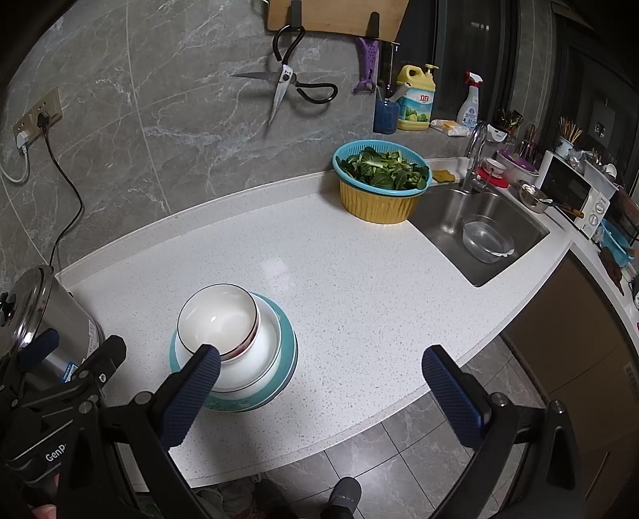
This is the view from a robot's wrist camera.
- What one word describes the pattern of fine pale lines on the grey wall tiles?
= Veined
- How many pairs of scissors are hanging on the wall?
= There is one pair of scissors on the wall.
- For my depth test, please say which of the teal plate at pixel (286,359) and the sink at pixel (479,236) is the farther object.
= sink
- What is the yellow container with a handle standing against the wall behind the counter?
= It is a plastic jug-style bottle with a label on it.
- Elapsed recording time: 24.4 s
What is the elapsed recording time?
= 24.4 seconds
